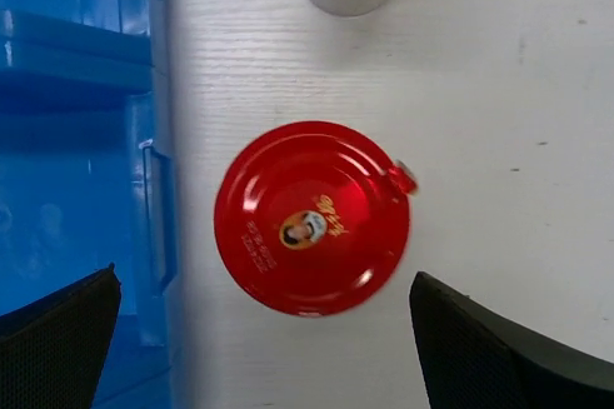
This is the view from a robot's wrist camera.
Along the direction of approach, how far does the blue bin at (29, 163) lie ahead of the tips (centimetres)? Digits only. 13.2
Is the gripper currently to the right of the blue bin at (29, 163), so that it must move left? Yes.
